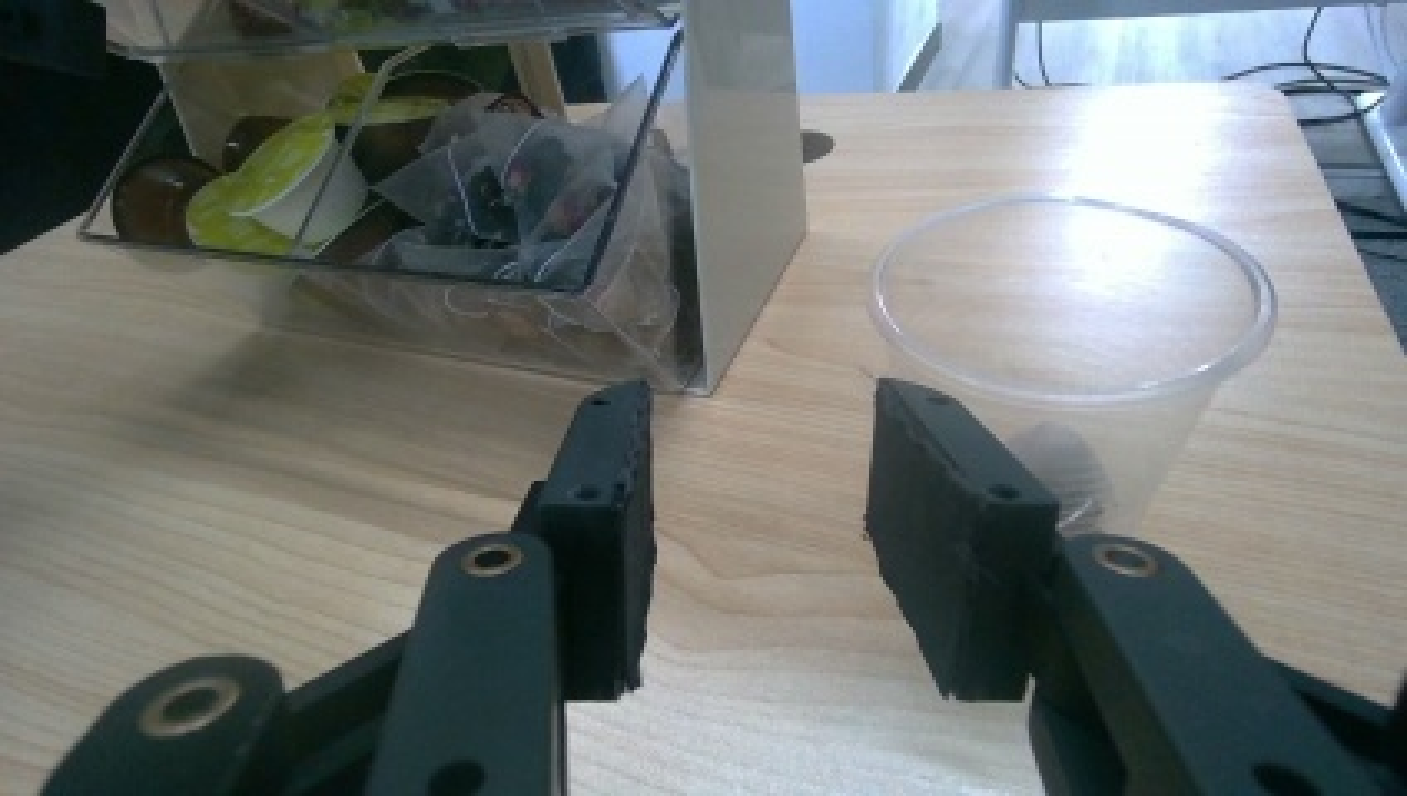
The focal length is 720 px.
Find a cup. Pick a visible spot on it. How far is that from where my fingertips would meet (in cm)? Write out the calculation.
Where the fingertips would meet: at (759, 439), depth ≈ 11.2 cm
Cup: at (1073, 306), depth ≈ 17.2 cm
Forward = object depth − fingertip depth = 17.2 − 11.2 = 6.0 cm
Right of the fingertips ≈ 8.0 cm
Down from the fingertips ≈ -2.8 cm
Distance = √(forward² + right² + down²) = √(6.0² + 8.0² + (-2.8)²) = 10.4 cm
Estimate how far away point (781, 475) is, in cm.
23.9
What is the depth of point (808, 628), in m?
0.197
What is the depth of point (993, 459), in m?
0.080
